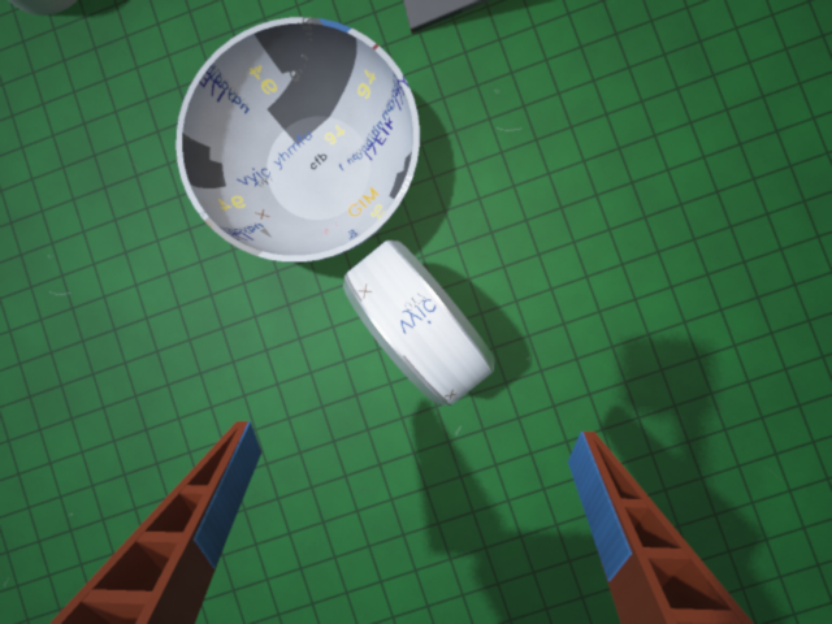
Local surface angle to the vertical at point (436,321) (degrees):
84°
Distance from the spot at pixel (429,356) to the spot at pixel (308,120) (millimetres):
181mm
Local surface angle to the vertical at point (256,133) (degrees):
51°
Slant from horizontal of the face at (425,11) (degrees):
10°
